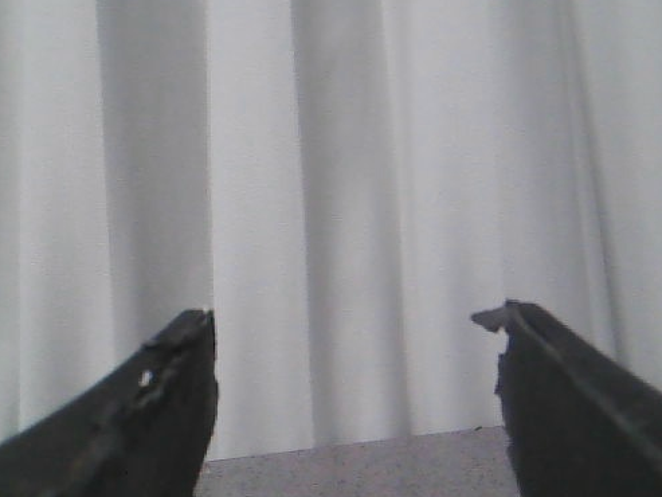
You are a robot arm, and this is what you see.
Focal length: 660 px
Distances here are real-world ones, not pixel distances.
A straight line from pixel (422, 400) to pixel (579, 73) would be thirty-five centimetres long.
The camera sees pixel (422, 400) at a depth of sixty-six centimetres.
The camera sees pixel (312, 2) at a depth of sixty-one centimetres.
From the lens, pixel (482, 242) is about sixty-three centimetres away.
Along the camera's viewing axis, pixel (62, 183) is sixty-two centimetres out.
